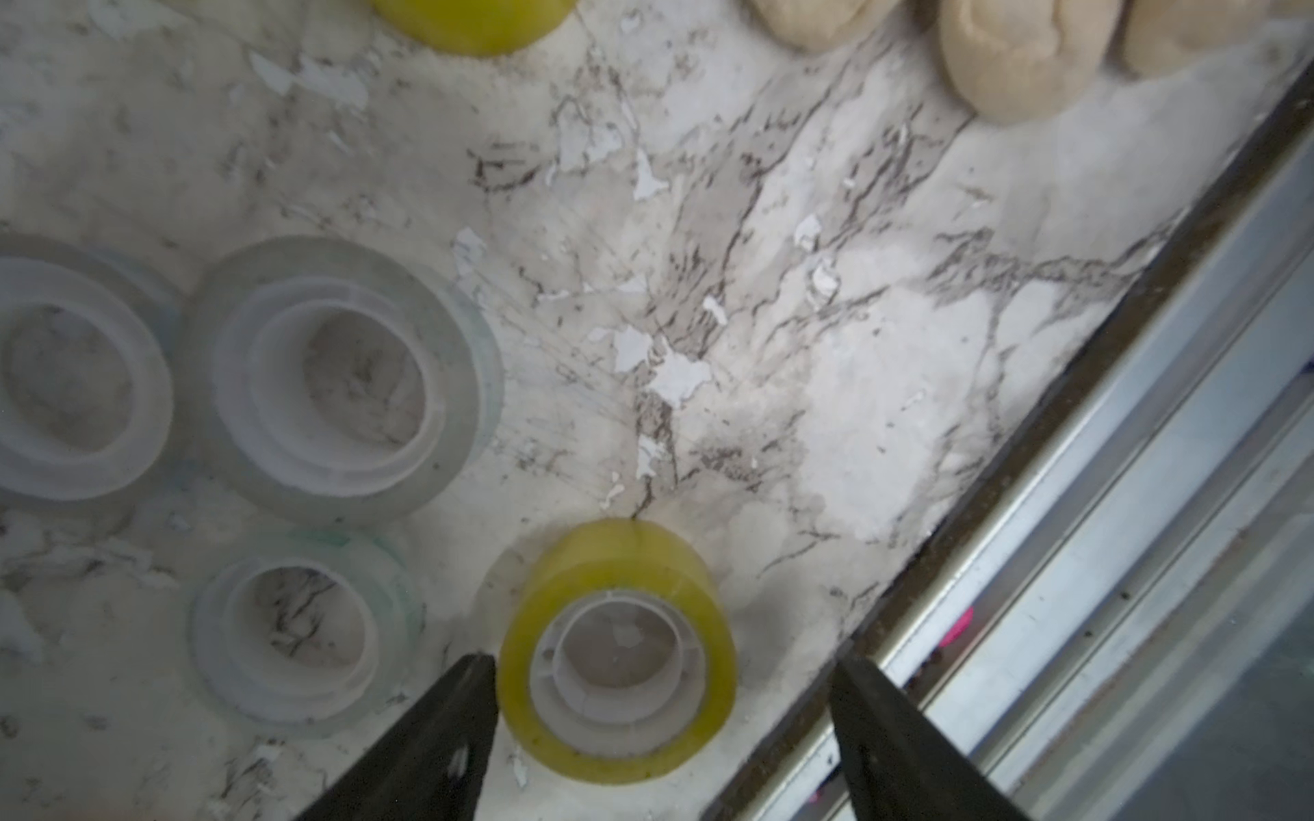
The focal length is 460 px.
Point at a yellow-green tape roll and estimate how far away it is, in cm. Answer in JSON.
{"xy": [618, 648], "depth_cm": 10.7}
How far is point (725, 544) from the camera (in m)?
0.11
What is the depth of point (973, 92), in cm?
8.8
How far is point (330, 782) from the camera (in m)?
0.11
